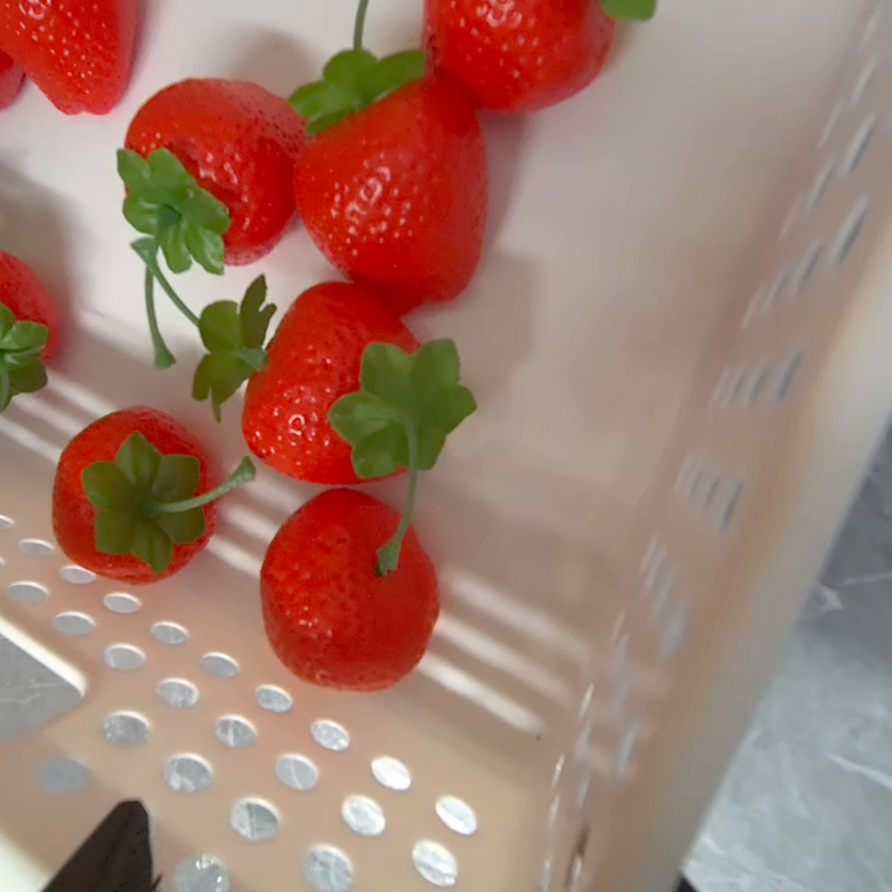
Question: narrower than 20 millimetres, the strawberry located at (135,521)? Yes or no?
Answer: No

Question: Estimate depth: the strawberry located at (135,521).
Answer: Approx. 15.2 centimetres

